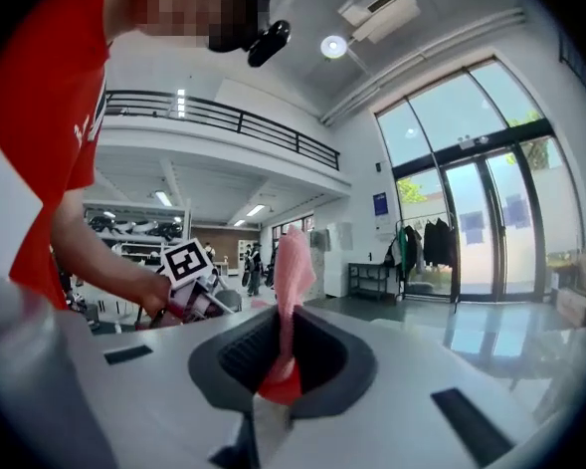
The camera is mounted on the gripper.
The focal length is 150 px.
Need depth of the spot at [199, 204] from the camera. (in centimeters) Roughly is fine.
418 centimeters
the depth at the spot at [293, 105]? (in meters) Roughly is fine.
3.40 meters
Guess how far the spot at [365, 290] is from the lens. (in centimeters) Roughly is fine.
274 centimeters
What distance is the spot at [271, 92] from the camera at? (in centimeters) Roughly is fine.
297 centimeters
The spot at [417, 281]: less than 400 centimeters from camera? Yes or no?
yes
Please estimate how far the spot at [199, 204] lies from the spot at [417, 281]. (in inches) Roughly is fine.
235 inches
